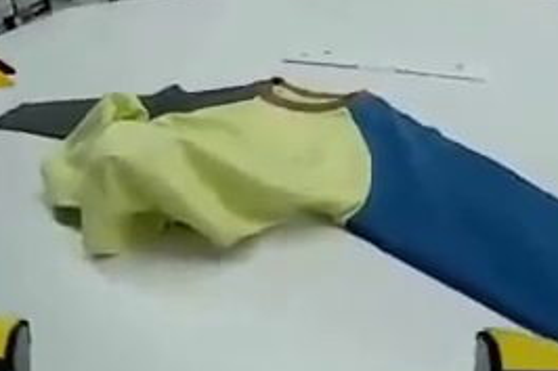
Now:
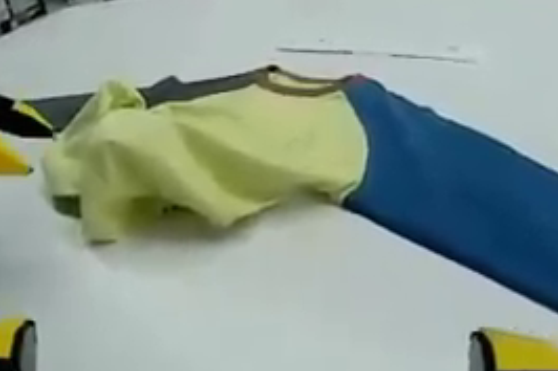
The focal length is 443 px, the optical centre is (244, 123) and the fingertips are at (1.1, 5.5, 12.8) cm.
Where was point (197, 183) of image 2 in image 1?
[199, 202]
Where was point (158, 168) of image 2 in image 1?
[160, 188]
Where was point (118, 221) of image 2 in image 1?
[119, 233]
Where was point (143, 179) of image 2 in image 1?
[145, 195]
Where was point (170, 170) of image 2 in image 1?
[173, 190]
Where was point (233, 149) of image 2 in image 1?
[236, 168]
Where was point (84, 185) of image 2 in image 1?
[85, 197]
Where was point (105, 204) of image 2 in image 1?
[106, 217]
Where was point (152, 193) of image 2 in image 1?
[153, 209]
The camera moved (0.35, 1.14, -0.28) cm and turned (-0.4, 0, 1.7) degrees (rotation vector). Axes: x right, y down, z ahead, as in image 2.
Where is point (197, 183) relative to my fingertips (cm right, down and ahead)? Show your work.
Same point in image 1: (199, 202)
Lens distortion: small
With the camera's turn undone = (199, 202) rotated by (0.4, 0, -1.7) degrees = (201, 200)
Disparity in y = 200 - 183 = 17 px
Pixels from centre = 200 - 123 = 77 px
Depth = (focal length * move down - pixels from centre * move ahead) / disparity = (443 * 1.14 - 77 * (-0.28)) / 17 = (505.02 - (-21.56)) / 17 = 526.58 / 17 = 31.0 cm
Right of the camera = (x - centre x) * depth / focal length = (197 - 244) * 31.0 / 443 = -3.3 cm
Down from the camera = (y - centre y) * depth / focal length = (183 - 123) * 31.0 / 443 = 4.2 cm
From the fingertips = (right, down, depth) - fingertips = (-3.3, 4.2, 31.0) - (1.1, 5.5, 12.8) = (-4.4, -1.3, 18.2) cm
Would the fingertips close on that exact spot? no
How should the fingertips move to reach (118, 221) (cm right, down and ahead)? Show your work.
Same point in image 1: (119, 233)
Lens distortion: too large to triangulate
Depth ≈ 33.4 cm
Right of the camera ≈ -9.9 cm
Down from the camera ≈ 7.7 cm
From the fingertips = (right, down, depth) - fingertips = (-9.9, 7.7, 33.4) - (1.1, 5.5, 12.8) = (-11.0, 2.2, 20.6) cm
Would the fingertips close on that exact spot? no
